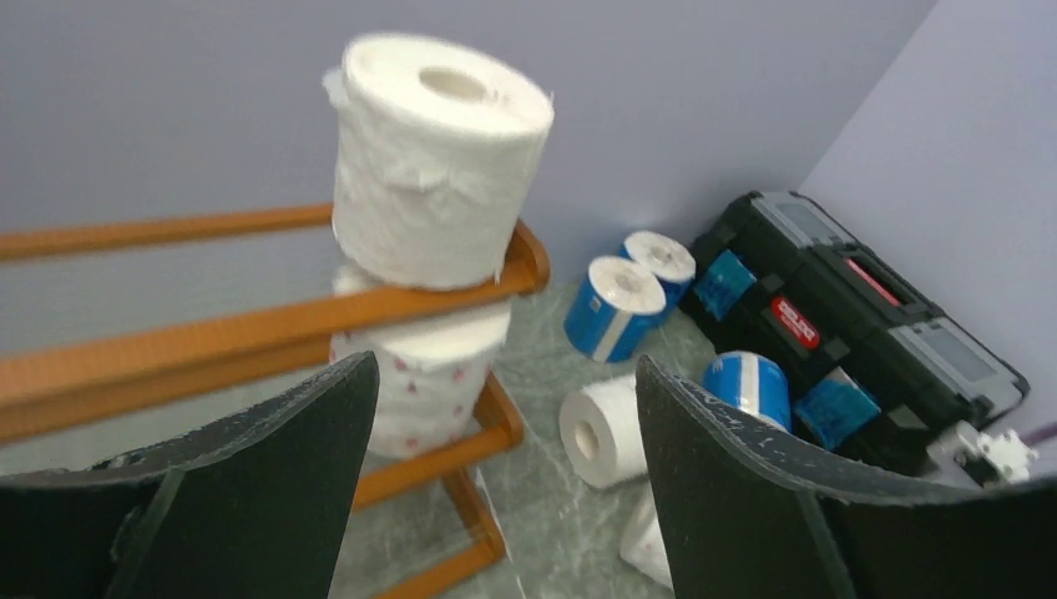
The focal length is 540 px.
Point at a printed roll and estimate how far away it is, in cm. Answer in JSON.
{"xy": [445, 115], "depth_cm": 25.4}
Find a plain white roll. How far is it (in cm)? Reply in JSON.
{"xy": [600, 408], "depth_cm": 55.2}
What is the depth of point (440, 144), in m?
0.25
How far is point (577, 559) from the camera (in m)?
0.53
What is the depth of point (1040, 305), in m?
0.64
